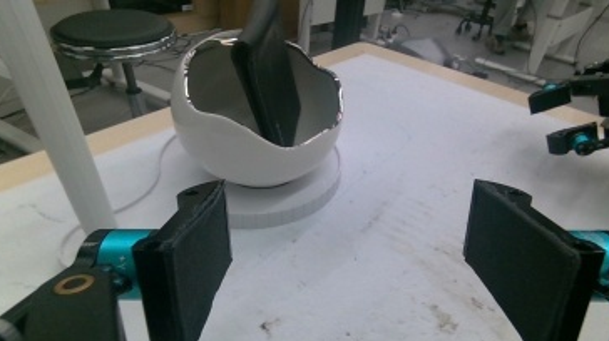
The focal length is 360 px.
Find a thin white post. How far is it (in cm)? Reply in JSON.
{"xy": [47, 117], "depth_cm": 18.1}
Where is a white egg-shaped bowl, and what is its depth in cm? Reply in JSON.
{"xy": [255, 146], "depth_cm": 24.4}
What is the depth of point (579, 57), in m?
2.826
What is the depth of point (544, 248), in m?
0.074
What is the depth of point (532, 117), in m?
0.494
